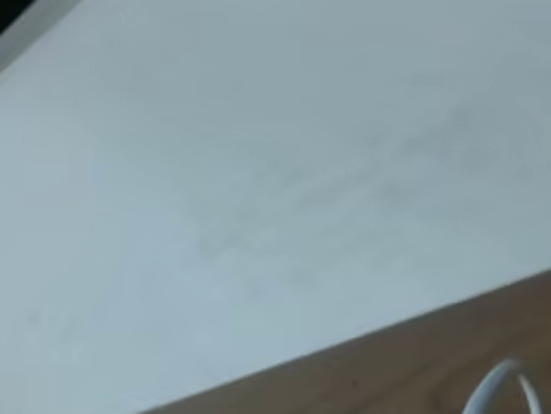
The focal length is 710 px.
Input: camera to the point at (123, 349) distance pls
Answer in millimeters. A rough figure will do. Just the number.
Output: 800
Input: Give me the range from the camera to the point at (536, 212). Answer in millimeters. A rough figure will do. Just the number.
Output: 497
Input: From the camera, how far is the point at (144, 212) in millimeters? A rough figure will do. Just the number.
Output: 654
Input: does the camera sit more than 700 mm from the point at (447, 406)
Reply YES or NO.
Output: NO
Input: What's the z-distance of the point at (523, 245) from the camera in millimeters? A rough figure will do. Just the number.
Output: 516
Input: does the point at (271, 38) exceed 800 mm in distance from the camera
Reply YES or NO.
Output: NO
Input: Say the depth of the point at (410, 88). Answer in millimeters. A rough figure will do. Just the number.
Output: 481
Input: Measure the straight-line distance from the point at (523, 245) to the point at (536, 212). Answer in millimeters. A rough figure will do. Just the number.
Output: 32
